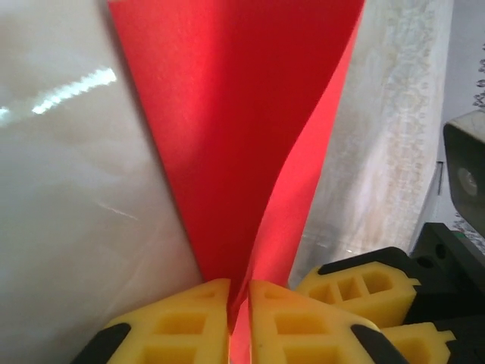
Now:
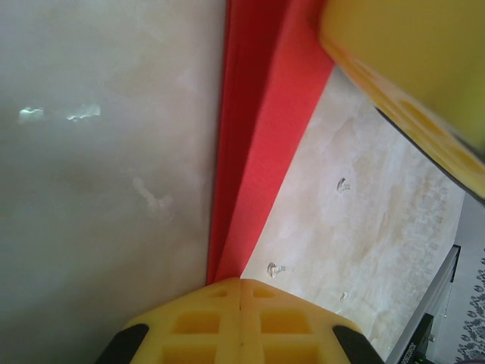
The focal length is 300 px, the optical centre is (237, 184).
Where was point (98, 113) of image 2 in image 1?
out of view
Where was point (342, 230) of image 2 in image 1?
hidden
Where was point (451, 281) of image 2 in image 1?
[438, 194]
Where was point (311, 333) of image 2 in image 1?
on the gripper
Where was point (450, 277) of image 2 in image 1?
[437, 192]
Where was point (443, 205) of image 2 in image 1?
[419, 160]
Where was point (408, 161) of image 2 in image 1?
[376, 184]
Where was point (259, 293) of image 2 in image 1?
on the gripper
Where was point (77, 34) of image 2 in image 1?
out of view
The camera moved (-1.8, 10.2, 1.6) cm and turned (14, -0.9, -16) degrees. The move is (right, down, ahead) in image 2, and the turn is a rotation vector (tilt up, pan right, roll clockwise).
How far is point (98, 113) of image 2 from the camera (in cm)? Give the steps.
Match in image 1: out of view, so can't triangulate
Estimated depth ≈ 5.6 cm
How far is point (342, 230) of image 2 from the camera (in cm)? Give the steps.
Match in image 1: hidden, so can't triangulate
Estimated depth ≈ 14.9 cm
